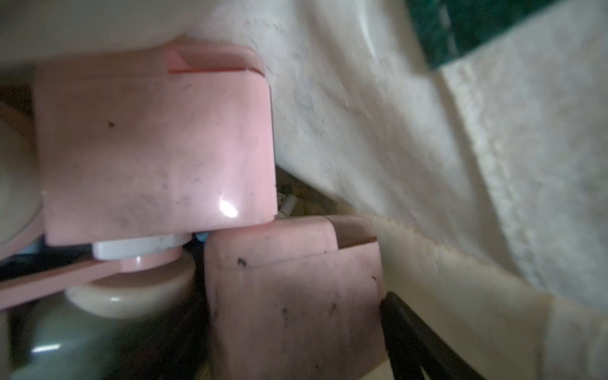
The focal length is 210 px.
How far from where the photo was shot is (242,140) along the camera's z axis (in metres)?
0.077

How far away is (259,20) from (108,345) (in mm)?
118

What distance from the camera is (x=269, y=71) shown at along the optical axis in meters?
0.088

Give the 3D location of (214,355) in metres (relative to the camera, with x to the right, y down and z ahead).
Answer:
(-0.030, 0.058, 0.079)

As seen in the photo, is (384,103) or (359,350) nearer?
(384,103)

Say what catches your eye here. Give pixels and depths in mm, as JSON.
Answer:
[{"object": "pink sharpener", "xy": [293, 296], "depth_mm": 79}]

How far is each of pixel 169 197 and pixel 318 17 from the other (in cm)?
7.1

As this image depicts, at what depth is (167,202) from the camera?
0.239ft

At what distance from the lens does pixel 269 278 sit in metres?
0.077

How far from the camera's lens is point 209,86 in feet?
0.246

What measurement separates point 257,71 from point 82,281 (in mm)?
88

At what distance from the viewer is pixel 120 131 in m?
0.069

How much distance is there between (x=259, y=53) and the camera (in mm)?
84

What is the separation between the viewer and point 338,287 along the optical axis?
8.6 cm

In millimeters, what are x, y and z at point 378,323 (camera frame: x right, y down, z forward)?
(35, 55, 91)

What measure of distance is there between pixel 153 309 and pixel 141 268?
15 millimetres
